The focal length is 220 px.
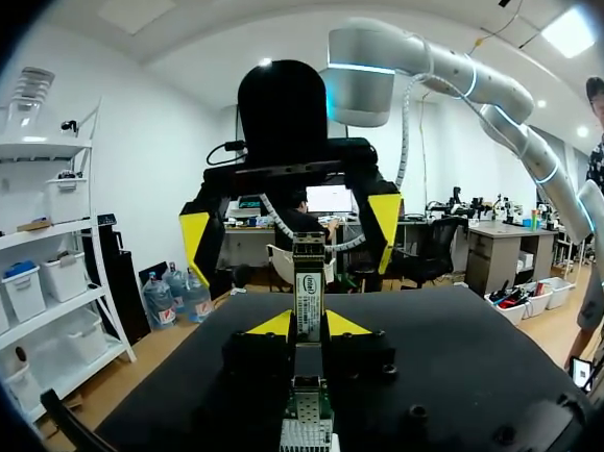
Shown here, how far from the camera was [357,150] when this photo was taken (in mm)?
158

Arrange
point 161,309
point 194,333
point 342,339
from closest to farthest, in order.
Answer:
1. point 342,339
2. point 194,333
3. point 161,309

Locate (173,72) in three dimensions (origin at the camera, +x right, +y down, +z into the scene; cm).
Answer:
(-141.5, -168.8, 165.2)

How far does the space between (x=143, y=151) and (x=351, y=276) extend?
2.456 m

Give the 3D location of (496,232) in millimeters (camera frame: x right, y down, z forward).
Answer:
(1619, 48, 1302)

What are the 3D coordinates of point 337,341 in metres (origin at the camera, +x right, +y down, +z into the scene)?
(0.014, 0.047, 0.080)

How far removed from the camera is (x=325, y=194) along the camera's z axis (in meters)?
2.750

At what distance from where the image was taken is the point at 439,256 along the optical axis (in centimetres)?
160.4

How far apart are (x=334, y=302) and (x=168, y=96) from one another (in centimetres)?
276.1

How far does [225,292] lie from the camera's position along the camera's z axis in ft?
7.734

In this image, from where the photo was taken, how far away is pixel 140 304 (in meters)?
1.331

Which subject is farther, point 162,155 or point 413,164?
point 413,164

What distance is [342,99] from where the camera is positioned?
26.5cm

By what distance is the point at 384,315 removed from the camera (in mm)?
431

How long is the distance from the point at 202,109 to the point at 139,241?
2.008 meters

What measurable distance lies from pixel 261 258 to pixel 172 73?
9.050 ft

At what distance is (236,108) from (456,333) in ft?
12.436

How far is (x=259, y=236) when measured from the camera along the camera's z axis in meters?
3.118

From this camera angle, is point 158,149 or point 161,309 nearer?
point 161,309

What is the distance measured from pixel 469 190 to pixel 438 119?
3.627 ft

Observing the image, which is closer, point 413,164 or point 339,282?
point 339,282

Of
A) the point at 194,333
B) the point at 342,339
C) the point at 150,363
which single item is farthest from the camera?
the point at 150,363

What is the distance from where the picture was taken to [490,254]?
4.159ft
